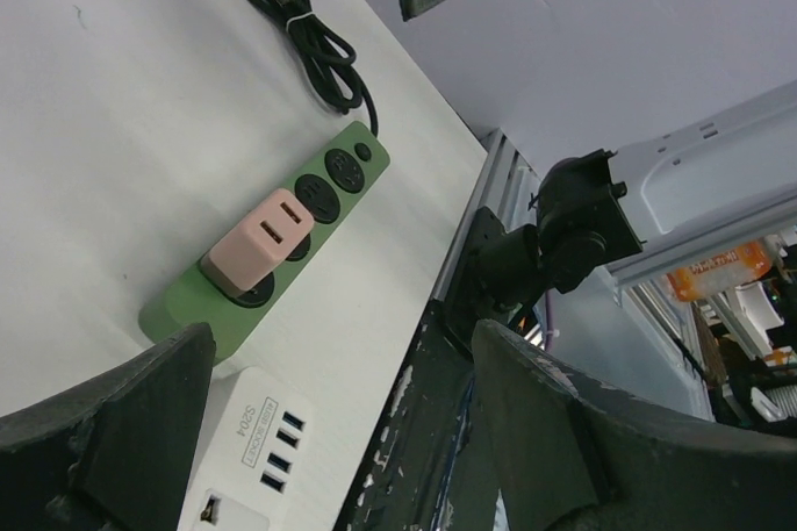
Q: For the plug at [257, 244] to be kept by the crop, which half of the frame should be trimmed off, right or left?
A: right
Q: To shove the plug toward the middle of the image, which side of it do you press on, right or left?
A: left
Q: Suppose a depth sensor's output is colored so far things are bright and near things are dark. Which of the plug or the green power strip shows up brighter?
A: the green power strip
